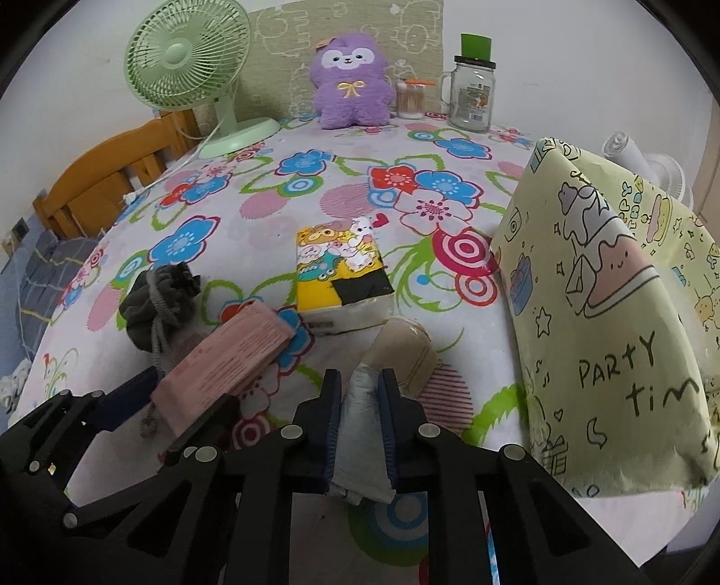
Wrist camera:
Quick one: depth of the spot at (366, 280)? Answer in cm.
14.7 centimetres
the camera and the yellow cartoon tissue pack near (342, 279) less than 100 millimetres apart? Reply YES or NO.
NO
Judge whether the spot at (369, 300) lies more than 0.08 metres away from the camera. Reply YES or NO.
YES
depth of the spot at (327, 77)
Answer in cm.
34.5 centimetres
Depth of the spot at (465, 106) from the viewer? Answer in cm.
34.7 centimetres
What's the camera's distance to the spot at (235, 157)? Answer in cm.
36.2 centimetres
